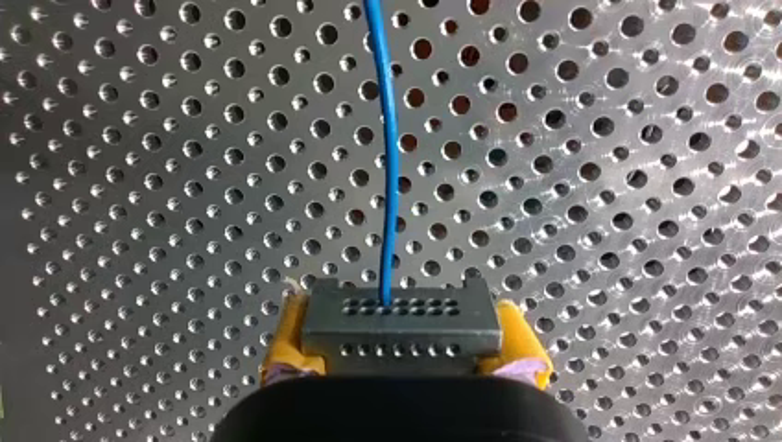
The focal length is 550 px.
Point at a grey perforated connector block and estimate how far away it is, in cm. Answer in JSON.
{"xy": [425, 336], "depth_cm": 11.5}
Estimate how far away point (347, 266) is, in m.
0.28
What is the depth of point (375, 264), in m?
0.28
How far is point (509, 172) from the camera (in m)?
0.25
